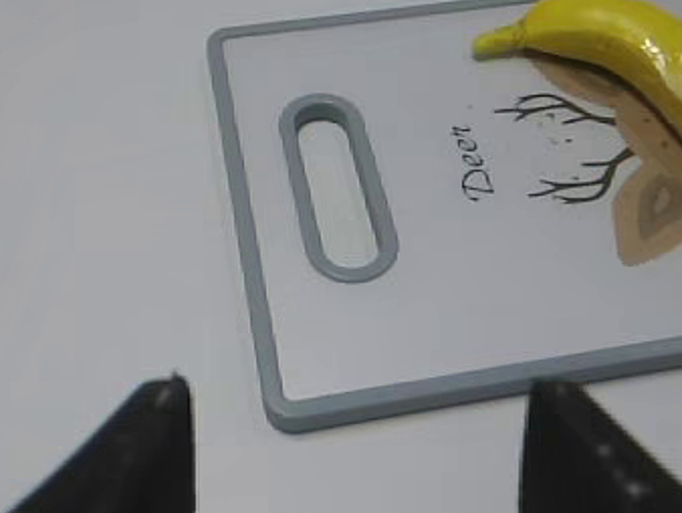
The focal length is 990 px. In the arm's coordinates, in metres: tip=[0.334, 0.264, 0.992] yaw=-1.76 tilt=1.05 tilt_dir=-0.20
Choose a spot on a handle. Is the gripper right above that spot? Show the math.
Handle: at (317, 108)
Spot straight below the gripper: below the image
Gap right in the image ≈ -0.011 m
Gap up in the image ≈ 0.290 m
Image right, in the arm's axes = (cos(yaw), sin(yaw)) = (cos(-1.76), sin(-1.76)) = (-0.188, -0.982)
Image up, in the arm's axes = (-sin(yaw), cos(yaw)) = (0.982, -0.188)
Move = gap right · image right + gap up · image up = -0.011 · (-0.188, -0.982) + 0.290 · (0.982, -0.188) = (0.287, -0.044) m
New position = tip + move = (0.334, 0.264) + (0.287, -0.044) = (0.621, 0.220) m
Distance to move = √(0.287² + (-0.044)²) = 0.290 m
Lined up (within 0.02 m)? 0.290 ≥ 0.02, so no
